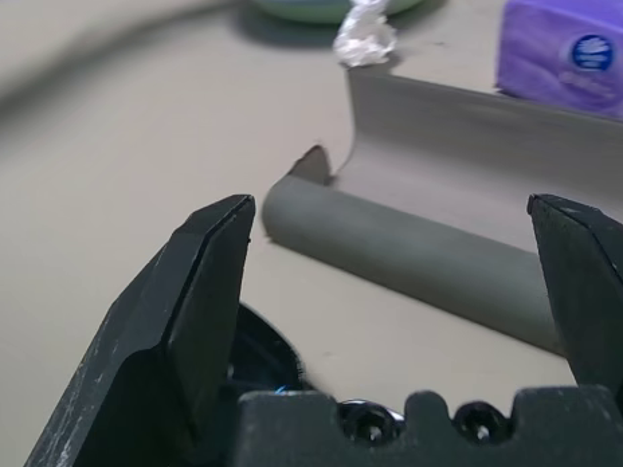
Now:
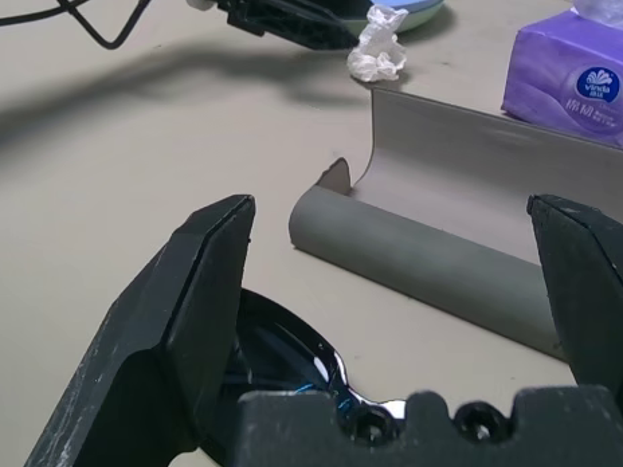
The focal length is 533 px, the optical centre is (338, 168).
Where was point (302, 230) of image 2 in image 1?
[274, 221]
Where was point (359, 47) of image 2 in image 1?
[344, 31]
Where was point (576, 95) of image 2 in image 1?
[570, 67]
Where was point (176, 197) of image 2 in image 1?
[151, 195]
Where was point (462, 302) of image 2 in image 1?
[441, 292]
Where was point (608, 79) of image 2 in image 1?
[604, 47]
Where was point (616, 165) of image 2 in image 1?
[608, 137]
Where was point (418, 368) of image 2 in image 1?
[392, 364]
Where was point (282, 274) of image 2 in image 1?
[255, 269]
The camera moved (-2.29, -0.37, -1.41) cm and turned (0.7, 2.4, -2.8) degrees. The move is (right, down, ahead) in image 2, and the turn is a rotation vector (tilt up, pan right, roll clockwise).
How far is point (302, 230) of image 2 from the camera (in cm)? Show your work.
Match in image 1: (274, 221)
Lens distortion: small
With the camera's turn undone = (274, 221) rotated by (-0.7, -2.4, 2.8) degrees = (248, 224)
Shift in x = 248 - 302 = -54 px
Pixels from centre = 248 - 338 = -90 px
Depth = (focal length * move right - pixels from centre * move ahead) / shift = (533 * (-2.29) - (-90) * (-1.41)) / (-54) = (-1220.57 - 126.9) / (-54) = -1347.47 / (-54) = 25.0 cm
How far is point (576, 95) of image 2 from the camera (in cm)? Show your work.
Match in image 1: (570, 67)
Lens distortion: small
With the camera's turn undone = (570, 67) rotated by (-0.7, -2.4, 2.8) degrees = (548, 86)
Shift in x = 548 - 576 = -28 px
Pixels from centre = 548 - 338 = 210 px
Depth = (focal length * move right - pixels from centre * move ahead) / shift = (533 * (-2.29) - 210 * (-1.41)) / (-28) = (-1220.57 - (-296.1)) / (-28) = -924.47 / (-28) = 33.0 cm
